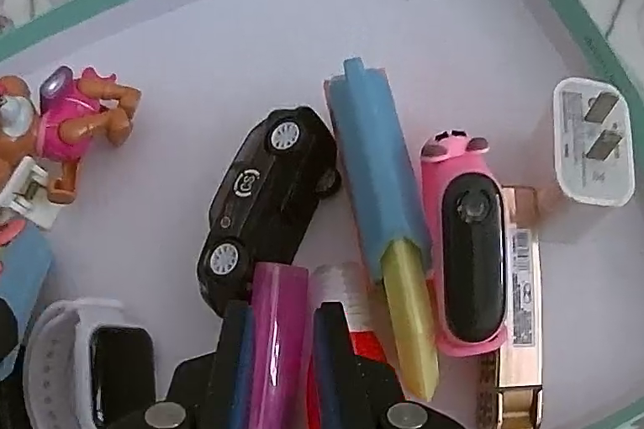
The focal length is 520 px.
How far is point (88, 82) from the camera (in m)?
0.199
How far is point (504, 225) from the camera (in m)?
0.127
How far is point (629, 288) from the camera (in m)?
0.154
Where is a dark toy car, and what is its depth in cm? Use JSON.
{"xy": [269, 193], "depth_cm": 16.3}
